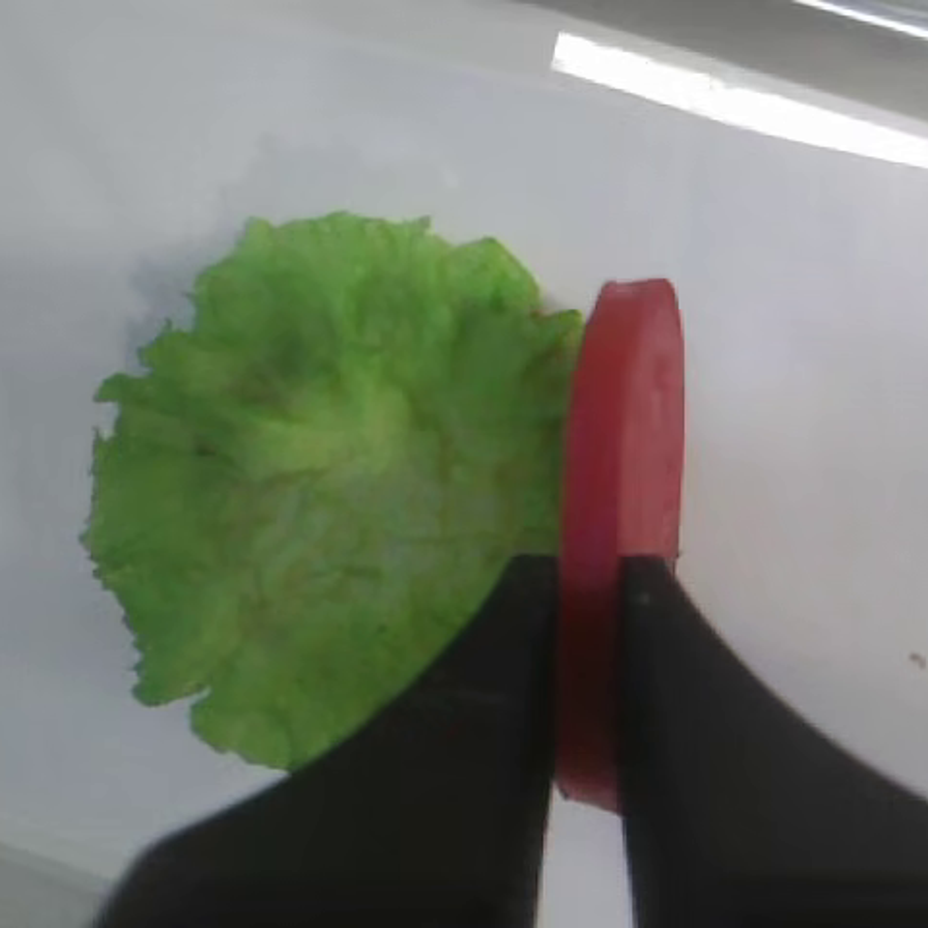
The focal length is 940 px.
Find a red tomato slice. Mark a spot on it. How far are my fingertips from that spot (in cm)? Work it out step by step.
Where the fingertips would meet: at (587, 628), depth: about 12.2 cm
Red tomato slice: at (619, 484), depth: about 11.3 cm
Ahead = object depth - fingertip depth = 11.3 - 12.2 = -0.9 cm
Right of the fingertips: about 0.4 cm
Down from the fingertips: about -1.9 cm
Distance = sqrt(ahead^2 + right^2 + down^2) = sqrt((-0.9)^2 + 0.4^2 + (-1.9)^2) = 2.1 cm
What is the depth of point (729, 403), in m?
0.206
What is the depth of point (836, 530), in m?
0.209
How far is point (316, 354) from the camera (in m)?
0.219
